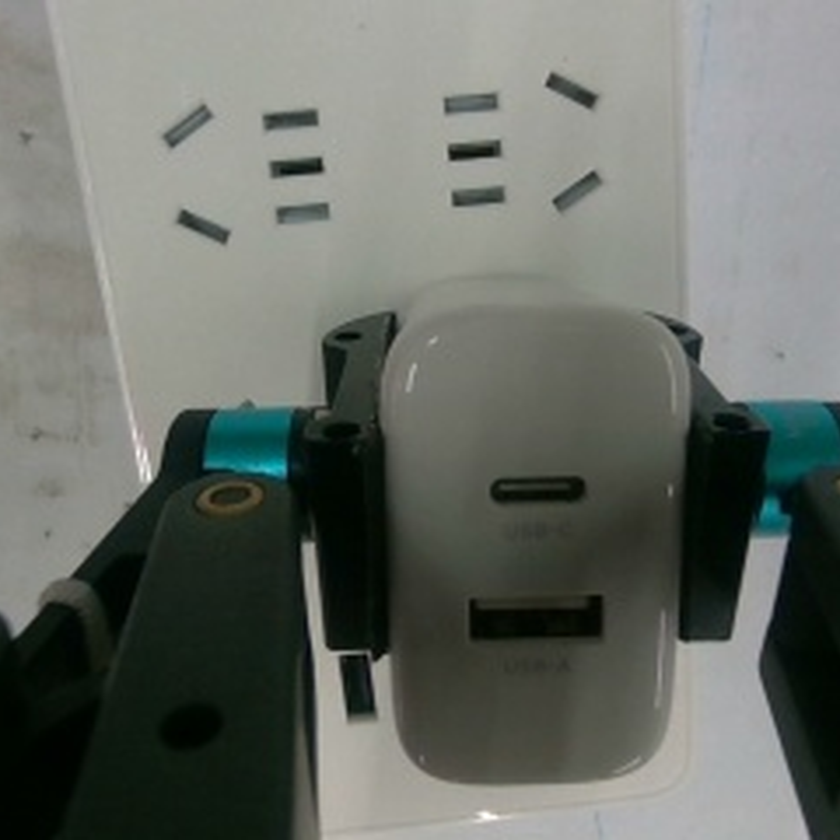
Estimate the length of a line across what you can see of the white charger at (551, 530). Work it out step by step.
Actual size ≈ 3.3 cm
Endpoints: (390, 530), (680, 530)
Size in the image = 680 - 390 = 290 px
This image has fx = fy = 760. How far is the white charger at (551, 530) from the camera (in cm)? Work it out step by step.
Distance from the camera = focal length · actual size / size in the image = 760 · 3.3 / 290 = 8.6 cm
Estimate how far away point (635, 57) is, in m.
0.10
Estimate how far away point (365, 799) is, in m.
0.13
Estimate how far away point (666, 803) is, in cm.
16.7
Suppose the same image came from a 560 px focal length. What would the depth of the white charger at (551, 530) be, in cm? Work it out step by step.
Distance from the camera = focal length · actual size / size in the image = 560 · 3.3 / 290 = 6.4 cm
